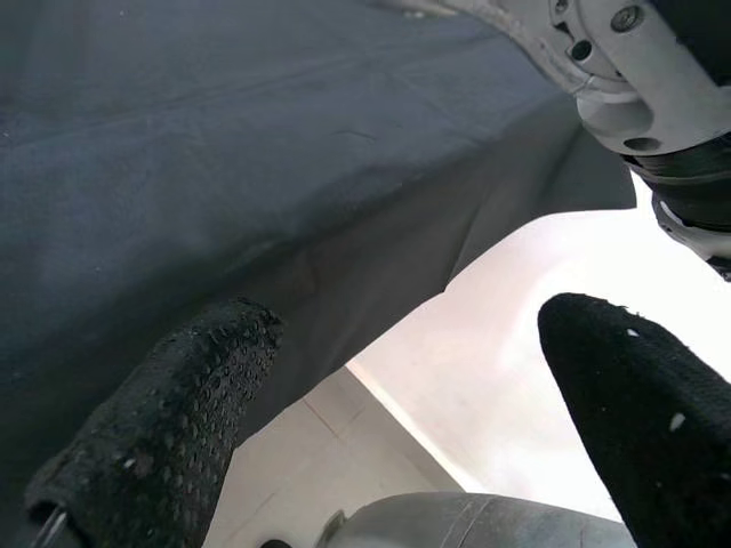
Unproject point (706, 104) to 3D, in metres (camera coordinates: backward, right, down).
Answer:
(-0.119, 0.087, -0.044)

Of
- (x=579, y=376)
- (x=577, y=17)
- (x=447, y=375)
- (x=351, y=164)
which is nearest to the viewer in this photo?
(x=579, y=376)

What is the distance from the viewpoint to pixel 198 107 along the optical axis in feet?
0.644

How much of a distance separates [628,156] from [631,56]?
0.166ft

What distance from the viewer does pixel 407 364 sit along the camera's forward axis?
791 millimetres

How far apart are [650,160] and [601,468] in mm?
112

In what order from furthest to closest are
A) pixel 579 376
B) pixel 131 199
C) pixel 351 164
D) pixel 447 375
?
1. pixel 447 375
2. pixel 351 164
3. pixel 131 199
4. pixel 579 376

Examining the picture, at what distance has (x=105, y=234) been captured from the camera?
0.151 metres

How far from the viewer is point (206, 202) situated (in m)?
0.172

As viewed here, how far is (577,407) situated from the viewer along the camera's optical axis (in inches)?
3.32

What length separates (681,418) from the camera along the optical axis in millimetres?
62

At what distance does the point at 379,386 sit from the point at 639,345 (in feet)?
2.683

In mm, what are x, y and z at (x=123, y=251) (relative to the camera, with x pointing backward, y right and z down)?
(-150, -80, -8)

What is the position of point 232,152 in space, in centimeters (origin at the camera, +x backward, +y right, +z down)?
(-19.0, -5.6, -5.1)

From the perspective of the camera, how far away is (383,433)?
0.909 metres

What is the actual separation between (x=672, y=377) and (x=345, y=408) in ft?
2.970

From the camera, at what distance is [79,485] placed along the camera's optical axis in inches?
2.07

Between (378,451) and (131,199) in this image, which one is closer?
(131,199)

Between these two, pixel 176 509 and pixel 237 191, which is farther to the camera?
pixel 237 191

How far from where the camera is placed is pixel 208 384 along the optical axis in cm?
7.1

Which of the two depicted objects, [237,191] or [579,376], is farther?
[237,191]

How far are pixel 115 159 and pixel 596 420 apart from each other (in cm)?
17.3

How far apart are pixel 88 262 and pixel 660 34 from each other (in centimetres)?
17.0
